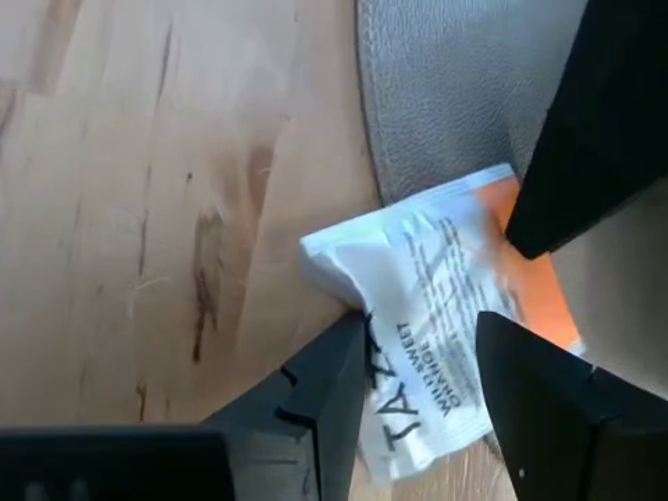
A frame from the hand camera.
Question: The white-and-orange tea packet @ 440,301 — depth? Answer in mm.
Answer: 111 millimeters

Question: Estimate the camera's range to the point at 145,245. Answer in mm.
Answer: 92 millimeters

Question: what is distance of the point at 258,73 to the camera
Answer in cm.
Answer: 10.7 centimeters

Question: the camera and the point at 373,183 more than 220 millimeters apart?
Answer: nope

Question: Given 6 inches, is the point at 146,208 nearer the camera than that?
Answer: yep

